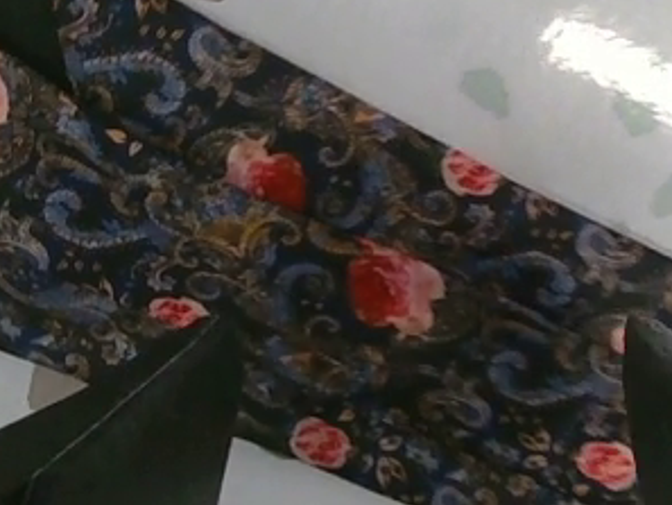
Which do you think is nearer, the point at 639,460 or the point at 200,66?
the point at 639,460

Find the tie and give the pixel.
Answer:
(376,297)

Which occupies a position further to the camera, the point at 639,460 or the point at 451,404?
the point at 451,404

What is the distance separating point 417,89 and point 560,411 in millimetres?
70

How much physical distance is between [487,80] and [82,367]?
9.9cm

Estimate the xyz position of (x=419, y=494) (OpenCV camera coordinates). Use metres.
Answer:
(0.018, 0.050, 0.186)

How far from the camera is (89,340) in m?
0.18

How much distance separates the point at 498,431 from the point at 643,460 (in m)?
0.05

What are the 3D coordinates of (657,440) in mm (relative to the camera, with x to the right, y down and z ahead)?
(45, 27, 122)

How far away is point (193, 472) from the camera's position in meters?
0.13

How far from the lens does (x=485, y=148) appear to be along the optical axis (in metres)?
0.17

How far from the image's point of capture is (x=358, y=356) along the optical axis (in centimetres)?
17.7

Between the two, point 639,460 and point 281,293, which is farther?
point 281,293

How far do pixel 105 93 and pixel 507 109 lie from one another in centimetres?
7.7

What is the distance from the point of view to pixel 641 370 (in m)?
0.13

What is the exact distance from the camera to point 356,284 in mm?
171

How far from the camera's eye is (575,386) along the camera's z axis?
0.562 feet

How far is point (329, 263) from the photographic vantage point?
0.17 m
